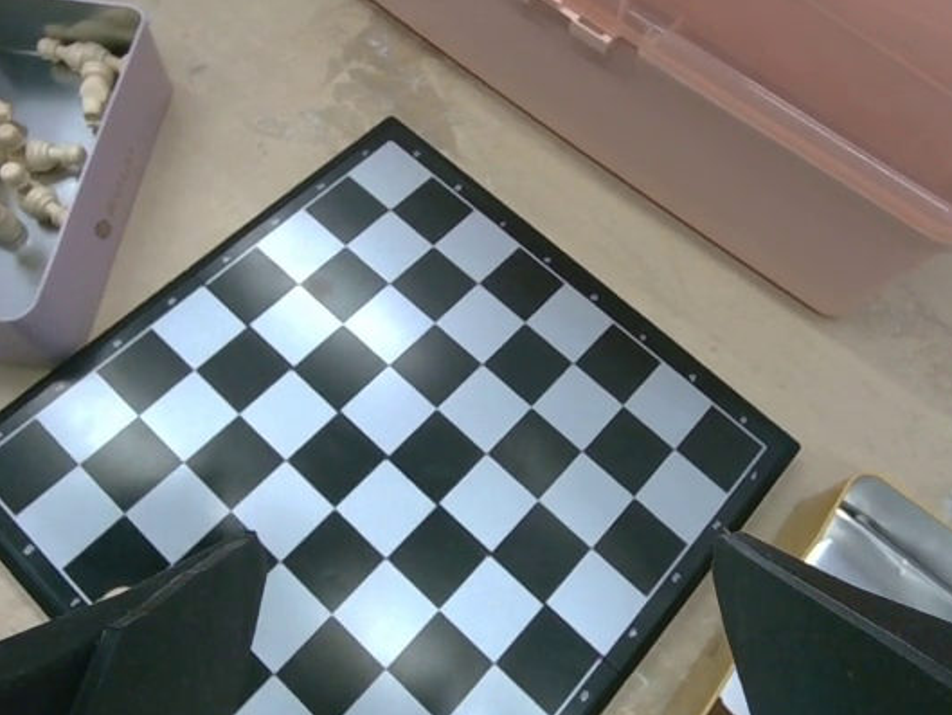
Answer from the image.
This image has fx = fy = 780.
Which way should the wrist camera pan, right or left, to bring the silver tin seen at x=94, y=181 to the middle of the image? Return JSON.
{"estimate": "left"}
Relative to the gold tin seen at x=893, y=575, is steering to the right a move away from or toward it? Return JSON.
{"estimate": "toward"}
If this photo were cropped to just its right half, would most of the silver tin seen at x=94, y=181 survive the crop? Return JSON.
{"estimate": "no"}
